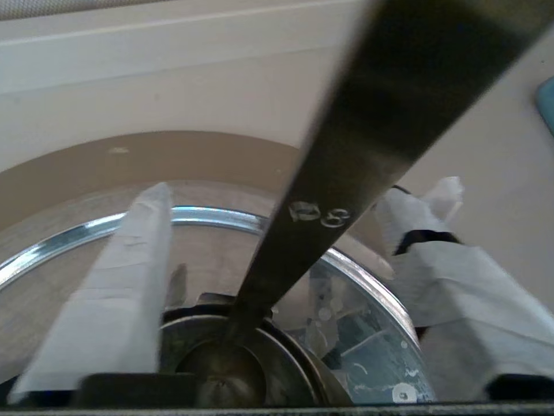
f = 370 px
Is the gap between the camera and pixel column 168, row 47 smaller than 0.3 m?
yes
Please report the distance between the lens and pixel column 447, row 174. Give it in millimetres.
190 mm
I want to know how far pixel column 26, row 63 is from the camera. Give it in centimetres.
17.0 cm
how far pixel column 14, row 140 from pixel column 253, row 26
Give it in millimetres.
131 mm
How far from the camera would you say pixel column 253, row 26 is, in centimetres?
19.2 cm
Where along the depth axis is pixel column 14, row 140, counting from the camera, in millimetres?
166 mm
